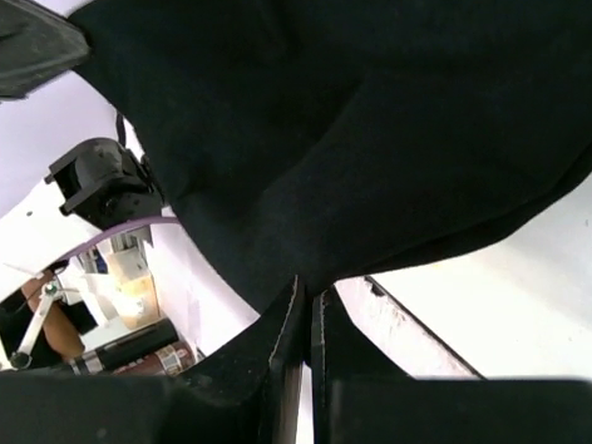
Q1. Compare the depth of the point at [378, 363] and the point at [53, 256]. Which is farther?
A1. point at [53, 256]

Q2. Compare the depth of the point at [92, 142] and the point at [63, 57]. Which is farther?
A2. point at [92, 142]

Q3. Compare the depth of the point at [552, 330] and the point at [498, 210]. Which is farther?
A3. point at [552, 330]

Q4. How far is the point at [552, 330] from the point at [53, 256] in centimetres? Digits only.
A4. 46.8

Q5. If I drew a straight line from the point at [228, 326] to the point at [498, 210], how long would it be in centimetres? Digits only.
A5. 58.2

